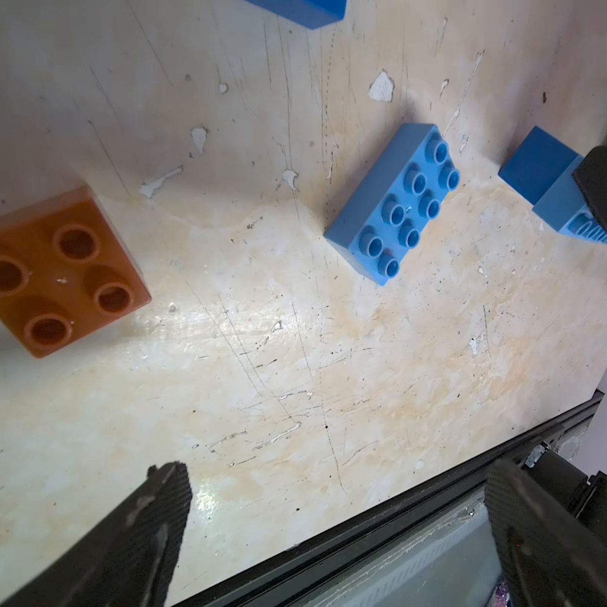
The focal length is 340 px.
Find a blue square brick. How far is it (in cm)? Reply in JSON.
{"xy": [385, 216], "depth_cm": 14.2}
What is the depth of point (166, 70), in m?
0.101
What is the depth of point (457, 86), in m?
0.169
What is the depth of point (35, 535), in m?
0.126
